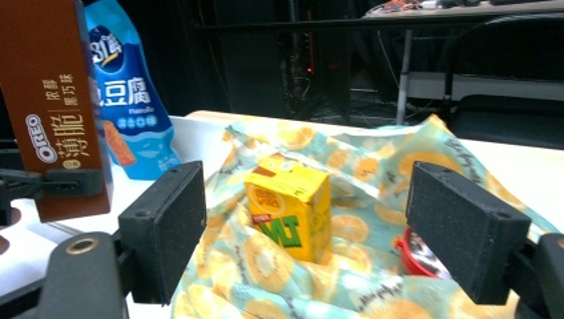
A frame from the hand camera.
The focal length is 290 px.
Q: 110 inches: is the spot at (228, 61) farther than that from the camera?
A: no
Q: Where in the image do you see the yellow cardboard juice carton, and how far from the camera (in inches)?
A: (289, 205), 9.1 inches
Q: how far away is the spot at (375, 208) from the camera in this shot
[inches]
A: approx. 13.5 inches
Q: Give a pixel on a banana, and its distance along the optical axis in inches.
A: not in this picture
